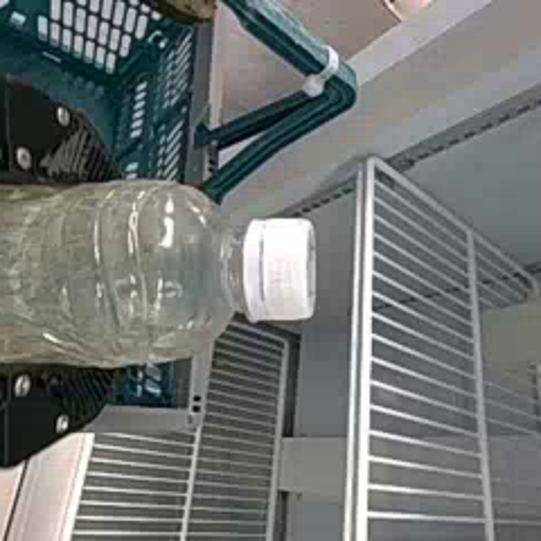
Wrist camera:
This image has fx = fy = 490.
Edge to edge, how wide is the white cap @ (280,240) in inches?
0.8 in.
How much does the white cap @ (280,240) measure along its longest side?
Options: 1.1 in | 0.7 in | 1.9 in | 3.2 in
1.1 in
